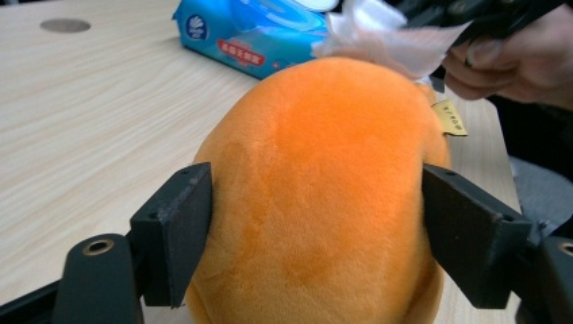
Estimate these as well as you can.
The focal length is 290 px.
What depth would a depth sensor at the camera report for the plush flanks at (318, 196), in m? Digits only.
0.077
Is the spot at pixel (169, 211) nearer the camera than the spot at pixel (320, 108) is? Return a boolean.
true
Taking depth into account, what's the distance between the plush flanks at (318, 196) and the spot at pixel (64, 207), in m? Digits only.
0.168
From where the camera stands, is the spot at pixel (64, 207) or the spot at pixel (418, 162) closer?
spot at pixel (418, 162)
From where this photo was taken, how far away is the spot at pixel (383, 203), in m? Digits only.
0.076
